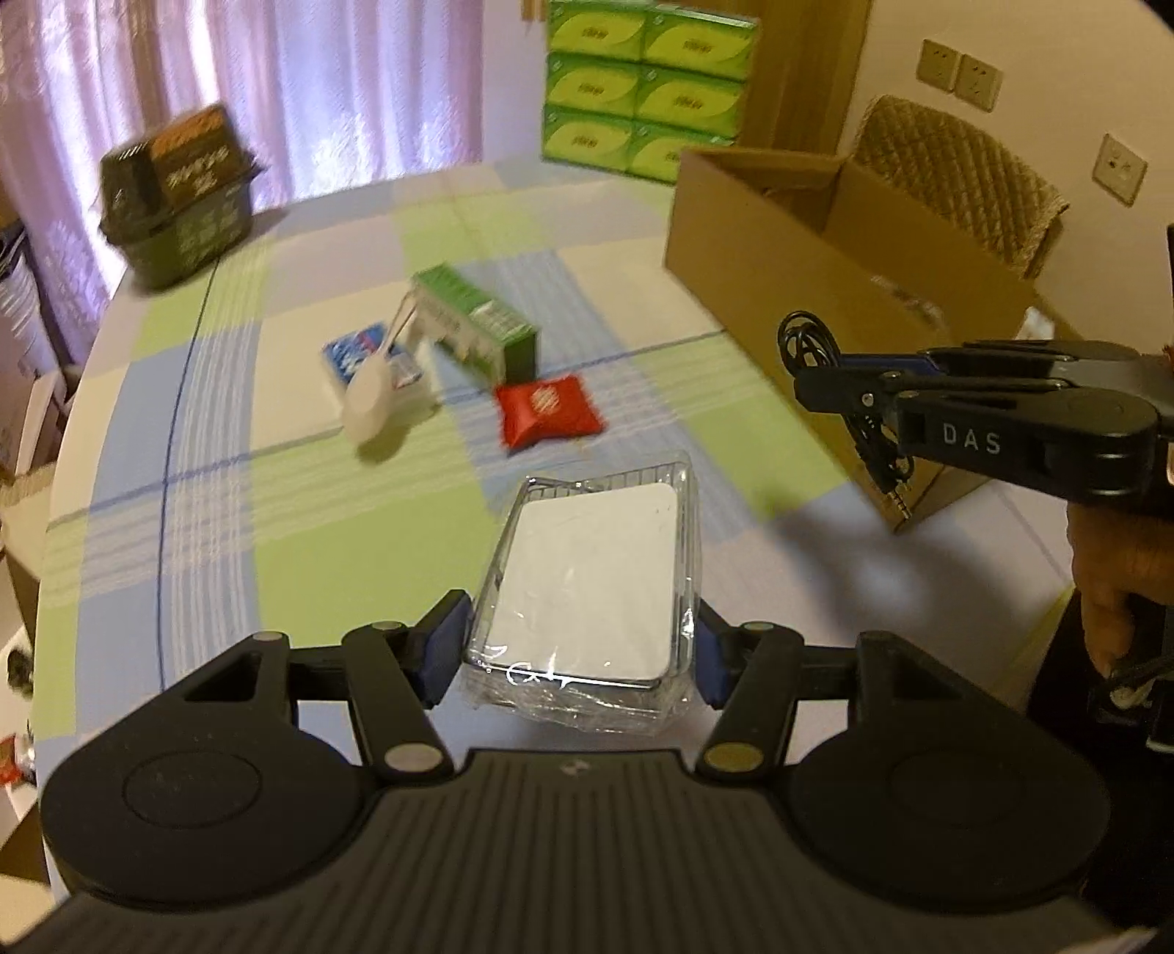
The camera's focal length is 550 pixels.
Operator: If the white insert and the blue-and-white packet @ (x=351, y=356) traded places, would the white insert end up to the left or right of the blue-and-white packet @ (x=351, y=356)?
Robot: Left
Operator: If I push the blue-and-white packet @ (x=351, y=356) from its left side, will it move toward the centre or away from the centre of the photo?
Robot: Toward the centre
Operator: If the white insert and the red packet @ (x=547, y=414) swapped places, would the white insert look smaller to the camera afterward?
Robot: Yes
